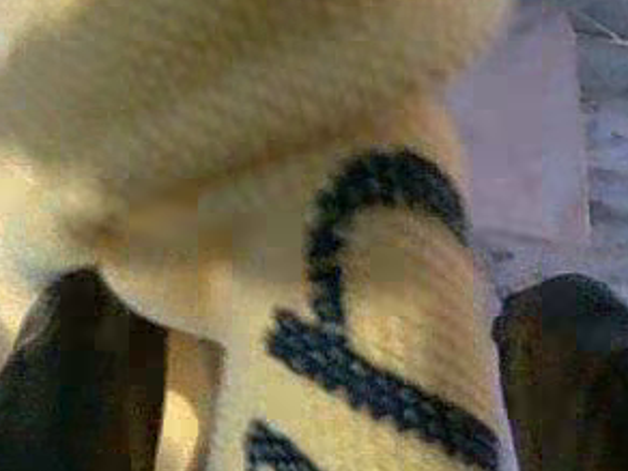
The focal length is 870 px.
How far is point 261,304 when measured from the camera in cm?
6.5

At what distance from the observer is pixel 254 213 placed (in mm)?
64

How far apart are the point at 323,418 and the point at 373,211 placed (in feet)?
0.050

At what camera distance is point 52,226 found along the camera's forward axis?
0.071 m

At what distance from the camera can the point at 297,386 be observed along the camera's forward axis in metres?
0.063

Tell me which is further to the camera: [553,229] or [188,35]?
[553,229]

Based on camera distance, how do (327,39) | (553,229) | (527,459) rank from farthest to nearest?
(553,229) → (527,459) → (327,39)

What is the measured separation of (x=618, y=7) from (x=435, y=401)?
108.0 centimetres

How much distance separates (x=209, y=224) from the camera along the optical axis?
6.6cm

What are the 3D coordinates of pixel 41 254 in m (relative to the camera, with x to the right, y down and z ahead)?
(-0.024, 0.002, 0.076)

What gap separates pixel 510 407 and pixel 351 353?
0.039 metres

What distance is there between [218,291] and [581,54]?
1014 mm

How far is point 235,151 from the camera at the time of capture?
0.062 meters

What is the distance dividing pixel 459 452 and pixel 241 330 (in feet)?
0.061

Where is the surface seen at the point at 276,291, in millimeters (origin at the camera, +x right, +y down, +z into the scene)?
(-3, 4, 64)

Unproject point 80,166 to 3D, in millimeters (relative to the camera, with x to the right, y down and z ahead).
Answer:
(-19, -5, 68)

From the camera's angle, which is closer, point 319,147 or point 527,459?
point 319,147

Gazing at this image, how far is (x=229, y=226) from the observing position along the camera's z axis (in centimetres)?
6.6

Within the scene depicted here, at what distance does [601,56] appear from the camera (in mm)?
1015

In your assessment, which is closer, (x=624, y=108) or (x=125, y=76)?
(x=125, y=76)

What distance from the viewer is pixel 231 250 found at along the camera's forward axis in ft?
0.218

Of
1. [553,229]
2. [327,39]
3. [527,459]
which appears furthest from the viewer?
[553,229]
